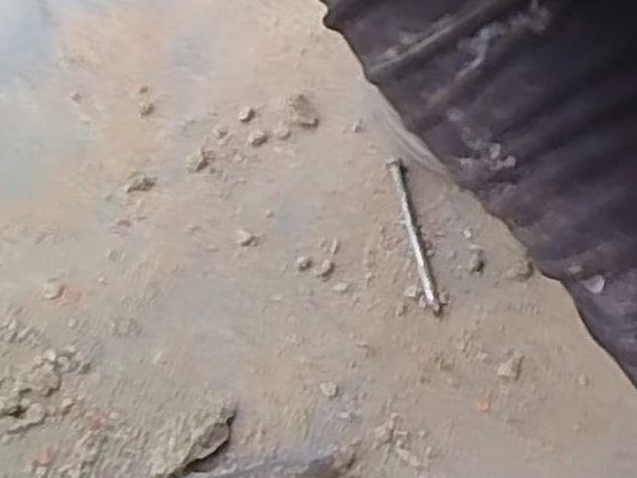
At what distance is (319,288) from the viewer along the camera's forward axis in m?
0.366

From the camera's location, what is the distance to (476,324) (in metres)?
0.343

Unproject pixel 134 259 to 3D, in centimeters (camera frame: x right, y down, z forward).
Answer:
(-7.3, 0.8, 38.8)

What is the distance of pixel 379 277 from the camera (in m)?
0.362

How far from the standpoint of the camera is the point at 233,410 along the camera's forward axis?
34.5 centimetres

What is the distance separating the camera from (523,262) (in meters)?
0.349

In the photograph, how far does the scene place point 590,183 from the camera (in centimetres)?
20.1

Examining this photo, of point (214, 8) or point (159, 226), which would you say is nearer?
point (159, 226)

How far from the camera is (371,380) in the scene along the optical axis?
0.341 metres

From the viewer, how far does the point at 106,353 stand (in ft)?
1.210

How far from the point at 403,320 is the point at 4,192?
187 mm

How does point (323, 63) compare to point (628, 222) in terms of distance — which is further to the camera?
point (323, 63)

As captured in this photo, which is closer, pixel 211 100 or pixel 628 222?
pixel 628 222

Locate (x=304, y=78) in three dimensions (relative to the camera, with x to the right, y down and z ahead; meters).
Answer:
(-0.004, -0.074, 0.413)

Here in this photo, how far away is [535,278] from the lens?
0.345 meters

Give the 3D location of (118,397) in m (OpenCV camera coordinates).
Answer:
(-0.073, 0.060, 0.359)

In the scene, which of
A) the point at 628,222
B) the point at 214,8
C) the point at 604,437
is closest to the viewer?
the point at 628,222

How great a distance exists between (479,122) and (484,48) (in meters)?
0.018

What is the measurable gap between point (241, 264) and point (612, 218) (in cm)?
20.4

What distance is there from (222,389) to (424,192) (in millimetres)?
114

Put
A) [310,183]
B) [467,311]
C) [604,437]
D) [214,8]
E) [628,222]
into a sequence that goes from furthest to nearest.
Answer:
[214,8]
[310,183]
[467,311]
[604,437]
[628,222]

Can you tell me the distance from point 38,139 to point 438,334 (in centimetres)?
20.6

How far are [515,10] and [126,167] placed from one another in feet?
0.796
